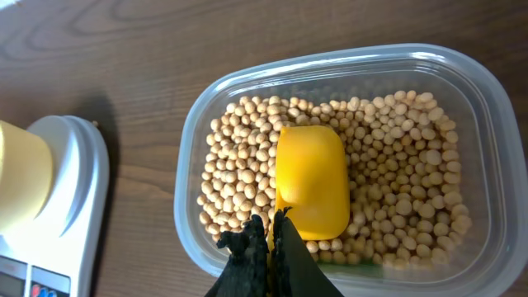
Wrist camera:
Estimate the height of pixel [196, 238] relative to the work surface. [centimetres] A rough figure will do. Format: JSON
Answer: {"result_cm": 7}
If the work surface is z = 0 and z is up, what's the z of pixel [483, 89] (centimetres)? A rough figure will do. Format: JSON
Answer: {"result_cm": 7}
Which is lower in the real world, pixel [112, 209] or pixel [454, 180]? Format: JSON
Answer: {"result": "pixel [112, 209]"}
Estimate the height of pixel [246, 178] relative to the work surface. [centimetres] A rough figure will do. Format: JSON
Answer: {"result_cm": 6}
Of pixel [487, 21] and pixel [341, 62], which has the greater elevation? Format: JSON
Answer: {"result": "pixel [341, 62]"}
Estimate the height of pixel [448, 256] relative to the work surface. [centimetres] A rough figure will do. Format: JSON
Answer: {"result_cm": 6}
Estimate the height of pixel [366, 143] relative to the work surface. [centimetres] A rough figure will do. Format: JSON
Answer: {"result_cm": 5}
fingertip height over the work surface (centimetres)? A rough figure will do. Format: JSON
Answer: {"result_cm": 11}
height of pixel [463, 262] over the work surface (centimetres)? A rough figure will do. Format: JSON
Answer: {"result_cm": 6}
